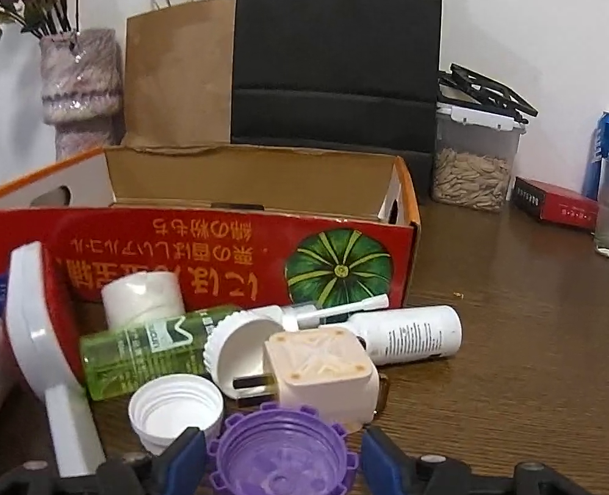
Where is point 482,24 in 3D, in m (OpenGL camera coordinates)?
(0.247, 0.323, -0.548)

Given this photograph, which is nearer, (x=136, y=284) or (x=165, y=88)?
(x=136, y=284)

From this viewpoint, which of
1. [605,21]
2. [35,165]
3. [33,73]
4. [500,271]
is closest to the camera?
[500,271]

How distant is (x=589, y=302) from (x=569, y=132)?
0.357 metres

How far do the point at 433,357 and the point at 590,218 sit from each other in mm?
418

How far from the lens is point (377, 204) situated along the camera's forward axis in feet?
1.504

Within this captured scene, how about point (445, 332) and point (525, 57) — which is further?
point (525, 57)

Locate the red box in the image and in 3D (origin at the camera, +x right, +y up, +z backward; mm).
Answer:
(187, 250), at (-67, -1, -257)

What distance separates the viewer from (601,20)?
1.611 feet

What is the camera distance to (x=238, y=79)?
553 mm

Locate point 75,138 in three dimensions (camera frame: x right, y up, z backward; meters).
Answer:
(-0.353, 0.184, -0.638)

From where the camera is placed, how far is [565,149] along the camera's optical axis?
580mm

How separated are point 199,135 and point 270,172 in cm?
20.2

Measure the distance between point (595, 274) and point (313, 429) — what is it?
372 mm

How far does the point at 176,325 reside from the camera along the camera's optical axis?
0.684ft

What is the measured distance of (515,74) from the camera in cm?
56.3

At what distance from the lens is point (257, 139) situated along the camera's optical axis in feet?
1.874

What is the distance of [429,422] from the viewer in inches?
7.76
